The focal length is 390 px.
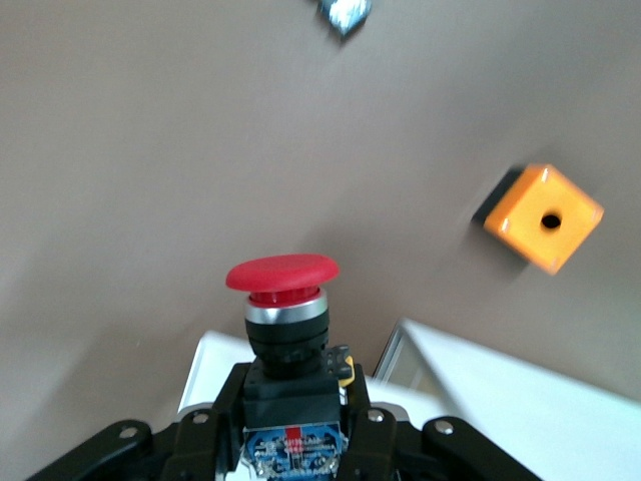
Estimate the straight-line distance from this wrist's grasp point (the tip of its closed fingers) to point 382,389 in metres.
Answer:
0.221

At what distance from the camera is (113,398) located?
1.509ft

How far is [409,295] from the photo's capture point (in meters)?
0.446

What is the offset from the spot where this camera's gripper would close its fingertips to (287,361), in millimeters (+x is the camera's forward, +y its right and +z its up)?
(-32, -1, 19)

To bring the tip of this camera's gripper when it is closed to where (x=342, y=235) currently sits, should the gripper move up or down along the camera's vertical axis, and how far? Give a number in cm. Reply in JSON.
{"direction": "up", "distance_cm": 6.6}

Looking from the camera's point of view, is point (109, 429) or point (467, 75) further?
point (467, 75)

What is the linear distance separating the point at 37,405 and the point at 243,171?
1.232 feet

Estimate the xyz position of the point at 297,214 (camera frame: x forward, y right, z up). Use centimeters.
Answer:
(42.1, -2.7, 2.9)

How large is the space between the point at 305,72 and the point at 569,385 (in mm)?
475

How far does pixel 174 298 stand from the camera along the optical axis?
1.428 ft

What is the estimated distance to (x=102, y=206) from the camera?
1.342 ft

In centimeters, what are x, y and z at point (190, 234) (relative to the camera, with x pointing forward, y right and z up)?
(42.0, -14.3, 0.8)

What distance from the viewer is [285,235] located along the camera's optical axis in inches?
16.73

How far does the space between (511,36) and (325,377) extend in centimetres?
40.9

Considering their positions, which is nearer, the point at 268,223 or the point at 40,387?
the point at 268,223

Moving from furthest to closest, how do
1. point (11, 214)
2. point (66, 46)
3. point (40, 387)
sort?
1. point (40, 387)
2. point (11, 214)
3. point (66, 46)

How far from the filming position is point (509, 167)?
41.8 cm

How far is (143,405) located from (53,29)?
0.414 meters

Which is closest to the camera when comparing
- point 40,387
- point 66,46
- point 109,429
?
point 109,429

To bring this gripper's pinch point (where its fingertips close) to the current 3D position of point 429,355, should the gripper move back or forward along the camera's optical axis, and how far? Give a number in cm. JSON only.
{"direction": "forward", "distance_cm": 20.0}

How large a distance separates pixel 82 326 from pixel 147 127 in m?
0.237

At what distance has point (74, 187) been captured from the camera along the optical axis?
0.403 metres

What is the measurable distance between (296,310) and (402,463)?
5.4 centimetres

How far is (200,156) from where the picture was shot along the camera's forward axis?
403mm

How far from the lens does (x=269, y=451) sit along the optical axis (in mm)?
132

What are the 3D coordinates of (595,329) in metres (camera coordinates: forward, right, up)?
(0.468, 0.333, -0.106)

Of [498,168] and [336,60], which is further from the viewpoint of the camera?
[498,168]
